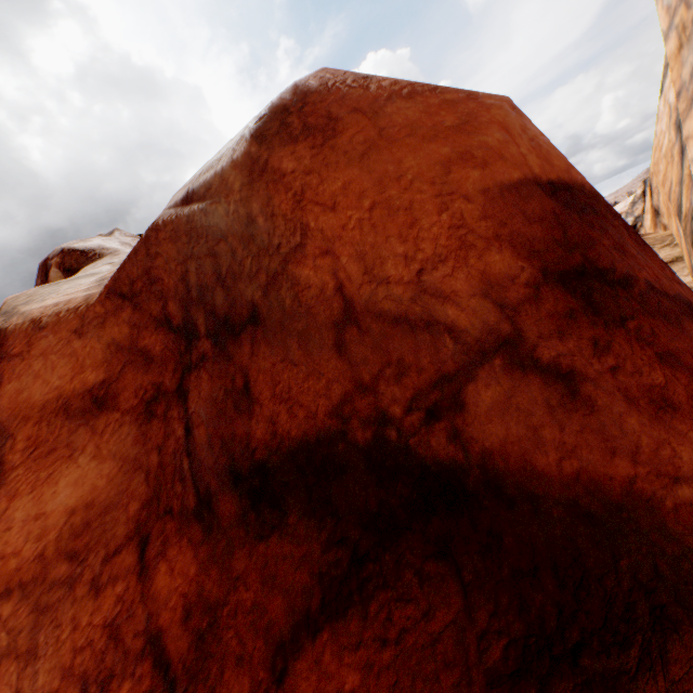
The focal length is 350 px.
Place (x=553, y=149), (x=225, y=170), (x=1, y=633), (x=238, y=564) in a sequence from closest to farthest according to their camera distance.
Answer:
(x=553, y=149) → (x=238, y=564) → (x=225, y=170) → (x=1, y=633)

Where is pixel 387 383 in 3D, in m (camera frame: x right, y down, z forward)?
(0.21, 0.19, 1.77)

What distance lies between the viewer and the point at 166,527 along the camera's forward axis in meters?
2.54

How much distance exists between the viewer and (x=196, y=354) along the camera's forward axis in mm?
2689

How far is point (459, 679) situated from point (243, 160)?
284 centimetres

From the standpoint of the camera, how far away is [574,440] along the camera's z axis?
1321 millimetres

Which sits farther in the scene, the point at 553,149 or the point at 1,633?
the point at 1,633

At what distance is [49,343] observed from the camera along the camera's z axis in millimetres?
3697

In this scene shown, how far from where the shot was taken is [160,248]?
9.57ft

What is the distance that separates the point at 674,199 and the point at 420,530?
44.3ft

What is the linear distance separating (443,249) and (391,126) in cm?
83

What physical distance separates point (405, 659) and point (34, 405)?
3.98m

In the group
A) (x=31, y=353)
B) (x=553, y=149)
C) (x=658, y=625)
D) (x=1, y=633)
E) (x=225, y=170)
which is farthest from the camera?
(x=31, y=353)

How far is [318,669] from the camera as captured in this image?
1.64 meters

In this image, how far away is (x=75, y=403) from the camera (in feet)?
11.0

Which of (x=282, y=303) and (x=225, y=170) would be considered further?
(x=225, y=170)

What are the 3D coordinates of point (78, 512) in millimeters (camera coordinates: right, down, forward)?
(-2402, 1490, 3105)

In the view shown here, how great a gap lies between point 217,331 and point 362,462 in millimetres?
1394

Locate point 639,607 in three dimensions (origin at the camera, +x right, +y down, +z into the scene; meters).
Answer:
(0.99, 0.89, 1.17)

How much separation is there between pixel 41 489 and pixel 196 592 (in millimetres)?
2152

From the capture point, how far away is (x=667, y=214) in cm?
1217

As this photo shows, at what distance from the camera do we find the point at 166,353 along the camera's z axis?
3.21 meters

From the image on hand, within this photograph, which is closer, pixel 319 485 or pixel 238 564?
pixel 319 485
